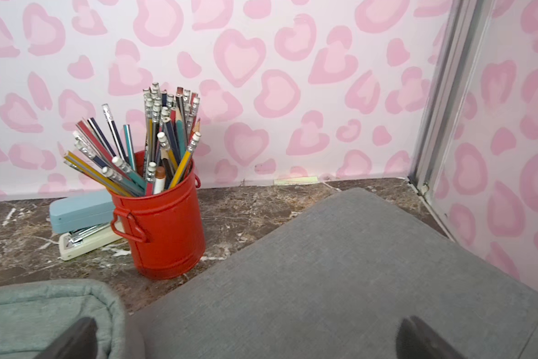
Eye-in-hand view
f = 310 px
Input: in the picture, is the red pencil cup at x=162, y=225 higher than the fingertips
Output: yes
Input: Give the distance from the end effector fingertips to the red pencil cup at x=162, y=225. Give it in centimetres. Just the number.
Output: 25
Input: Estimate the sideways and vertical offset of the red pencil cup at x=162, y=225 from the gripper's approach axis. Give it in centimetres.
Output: 9 left, then 12 down
